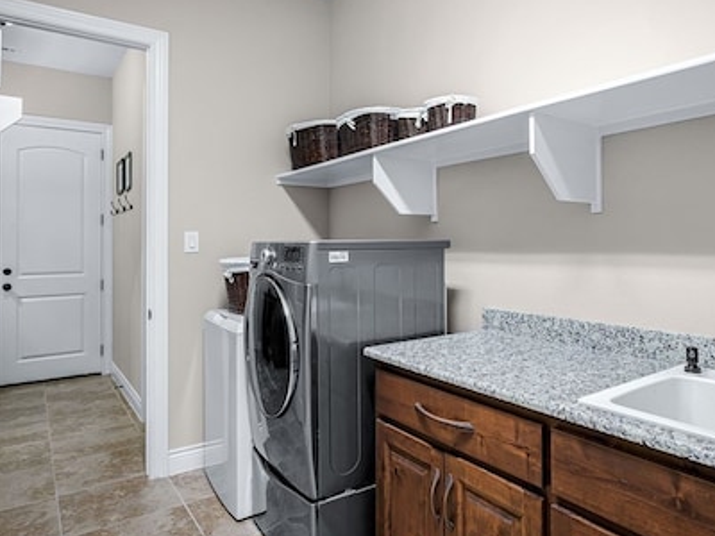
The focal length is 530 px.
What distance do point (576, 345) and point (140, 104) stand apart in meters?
3.35

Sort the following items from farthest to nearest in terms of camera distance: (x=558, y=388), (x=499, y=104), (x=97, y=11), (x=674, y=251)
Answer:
(x=97, y=11), (x=499, y=104), (x=674, y=251), (x=558, y=388)

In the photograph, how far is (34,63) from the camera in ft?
15.4

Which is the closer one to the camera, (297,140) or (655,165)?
(655,165)

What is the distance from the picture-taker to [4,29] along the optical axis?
372 cm

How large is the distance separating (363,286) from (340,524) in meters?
0.83

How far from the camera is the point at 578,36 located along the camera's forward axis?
1.73m

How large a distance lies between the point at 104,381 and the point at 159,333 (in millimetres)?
2455

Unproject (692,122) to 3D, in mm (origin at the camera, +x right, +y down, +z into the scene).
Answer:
(971, -422, 1399)

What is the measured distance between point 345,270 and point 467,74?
3.50 feet

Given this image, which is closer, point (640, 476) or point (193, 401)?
point (640, 476)

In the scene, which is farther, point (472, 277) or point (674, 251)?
point (472, 277)

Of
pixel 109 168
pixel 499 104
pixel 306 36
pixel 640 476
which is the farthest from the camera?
pixel 109 168

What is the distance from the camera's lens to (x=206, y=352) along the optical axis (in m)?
2.78

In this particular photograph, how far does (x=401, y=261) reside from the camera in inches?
78.6

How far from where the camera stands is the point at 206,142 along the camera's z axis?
2924 millimetres

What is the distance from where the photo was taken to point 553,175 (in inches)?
60.4

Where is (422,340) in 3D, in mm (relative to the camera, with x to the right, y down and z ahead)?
(246, 262, 1907)

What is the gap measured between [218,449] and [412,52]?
210 centimetres

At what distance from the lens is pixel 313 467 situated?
5.96ft

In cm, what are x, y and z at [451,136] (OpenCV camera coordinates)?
(35, -48, 186)

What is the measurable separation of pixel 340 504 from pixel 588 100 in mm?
1541

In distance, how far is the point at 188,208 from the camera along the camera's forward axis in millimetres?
2886
